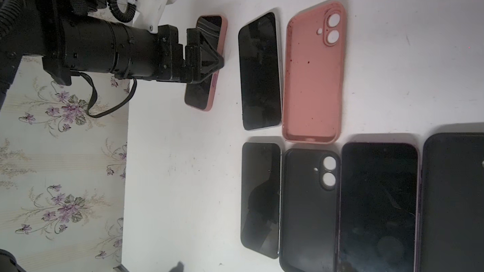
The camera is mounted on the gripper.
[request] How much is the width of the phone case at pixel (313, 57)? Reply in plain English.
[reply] Around 3.0 inches across.
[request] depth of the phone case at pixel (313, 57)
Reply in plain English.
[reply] It's about 11.2 inches away.
